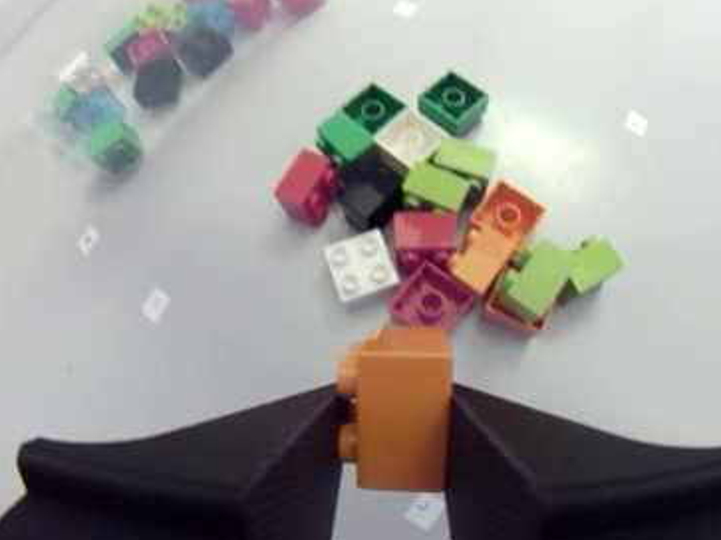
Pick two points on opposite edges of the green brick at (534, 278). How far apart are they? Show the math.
Physical size ≈ 3.5 cm
Opposite edges: (513, 312), (556, 247)
Size in the image = sqrt((556 - 513)^2 + (312 - 247)^2) = 78 px
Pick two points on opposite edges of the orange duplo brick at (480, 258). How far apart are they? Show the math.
Physical size ≈ 3.1 cm
Opposite edges: (462, 283), (499, 233)
Size in the image = sqrt((499 - 462)^2 + (283 - 233)^2) = 62 px
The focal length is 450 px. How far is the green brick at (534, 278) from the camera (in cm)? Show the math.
Depth = focal length * physical size / size in the image = 450 * 3.5 / 78 = 20.2 cm
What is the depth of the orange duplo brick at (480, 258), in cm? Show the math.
Depth = focal length * physical size / size in the image = 450 * 3.1 / 62 = 22.5 cm
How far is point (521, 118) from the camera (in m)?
0.275
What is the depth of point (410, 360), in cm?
9.0
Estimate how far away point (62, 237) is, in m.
0.272
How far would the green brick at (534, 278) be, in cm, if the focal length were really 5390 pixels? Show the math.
Depth = focal length * physical size / size in the image = 5390 * 3.5 / 78 = 241.9 cm
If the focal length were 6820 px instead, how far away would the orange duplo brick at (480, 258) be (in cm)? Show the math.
Depth = focal length * physical size / size in the image = 6820 * 3.1 / 62 = 341.0 cm
